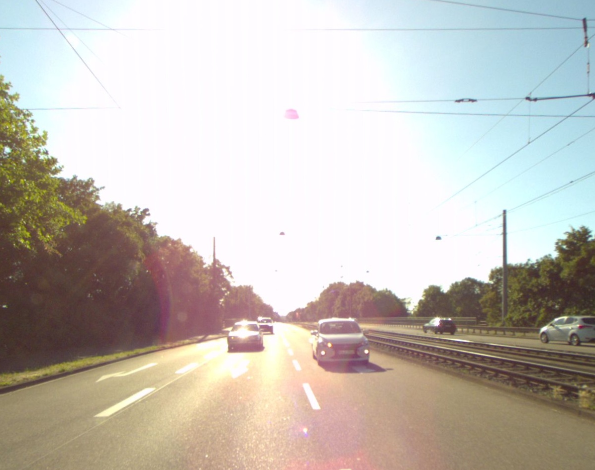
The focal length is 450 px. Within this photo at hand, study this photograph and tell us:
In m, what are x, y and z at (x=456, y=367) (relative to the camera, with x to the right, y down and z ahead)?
(4.70, 3.95, 13.19)

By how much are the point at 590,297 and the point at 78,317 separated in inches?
1390

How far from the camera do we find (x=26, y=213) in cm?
1673

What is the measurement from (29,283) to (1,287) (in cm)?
210

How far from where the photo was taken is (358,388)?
386 inches

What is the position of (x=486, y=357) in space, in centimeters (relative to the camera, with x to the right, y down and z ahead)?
(615, 405, 1461)

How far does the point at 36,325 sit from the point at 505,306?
41691 millimetres

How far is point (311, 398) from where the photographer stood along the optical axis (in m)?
8.66

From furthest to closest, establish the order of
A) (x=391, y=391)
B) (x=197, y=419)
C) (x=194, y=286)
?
(x=194, y=286)
(x=391, y=391)
(x=197, y=419)

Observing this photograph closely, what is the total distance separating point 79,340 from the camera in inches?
916

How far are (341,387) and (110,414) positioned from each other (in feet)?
16.4

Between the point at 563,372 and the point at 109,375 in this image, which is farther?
the point at 109,375

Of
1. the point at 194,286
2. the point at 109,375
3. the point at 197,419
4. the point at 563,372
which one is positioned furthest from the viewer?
the point at 194,286

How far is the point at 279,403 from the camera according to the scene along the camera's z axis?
831 cm

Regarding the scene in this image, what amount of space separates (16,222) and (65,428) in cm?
1369

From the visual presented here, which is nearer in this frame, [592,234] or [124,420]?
[124,420]

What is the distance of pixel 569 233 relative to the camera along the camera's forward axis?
40.4 meters

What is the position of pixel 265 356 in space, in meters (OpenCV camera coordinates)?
(-1.39, 5.17, 18.51)

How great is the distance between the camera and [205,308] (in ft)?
165

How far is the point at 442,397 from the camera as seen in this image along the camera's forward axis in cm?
856

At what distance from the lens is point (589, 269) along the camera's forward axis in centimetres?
3534

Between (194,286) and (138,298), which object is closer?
(138,298)

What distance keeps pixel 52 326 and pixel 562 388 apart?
71.5 feet
